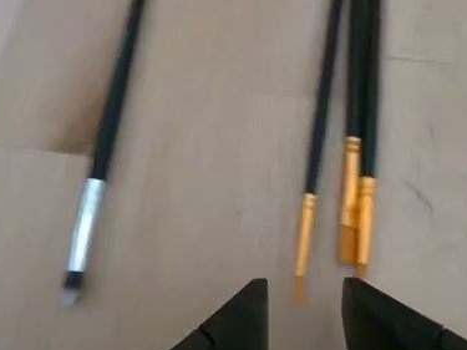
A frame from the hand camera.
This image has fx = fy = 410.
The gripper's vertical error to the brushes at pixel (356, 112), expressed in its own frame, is 43 millimetres up.
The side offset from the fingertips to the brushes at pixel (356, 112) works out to 20 millimetres right.
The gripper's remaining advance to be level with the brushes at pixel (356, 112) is 46 millimetres.
